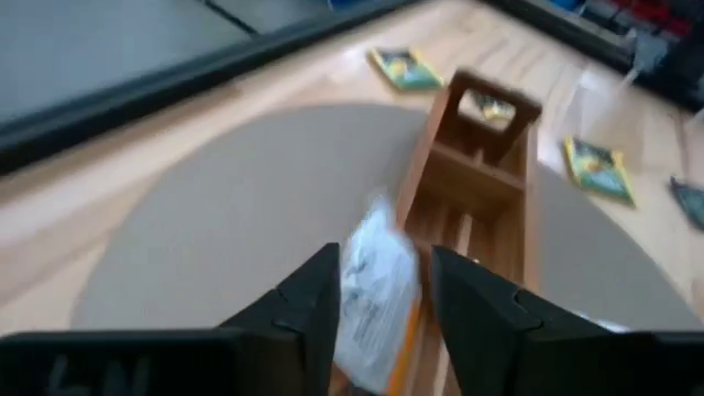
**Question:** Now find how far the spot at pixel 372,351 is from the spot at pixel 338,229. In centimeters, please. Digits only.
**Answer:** 10.7

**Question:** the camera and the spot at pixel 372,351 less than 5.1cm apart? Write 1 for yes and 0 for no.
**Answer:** 0

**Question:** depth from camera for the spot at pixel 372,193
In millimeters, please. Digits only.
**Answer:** 249

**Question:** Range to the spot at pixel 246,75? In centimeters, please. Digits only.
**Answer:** 30.0

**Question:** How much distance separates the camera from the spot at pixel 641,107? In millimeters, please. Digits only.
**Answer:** 478

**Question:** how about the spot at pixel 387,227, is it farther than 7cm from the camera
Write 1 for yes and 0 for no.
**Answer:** 1

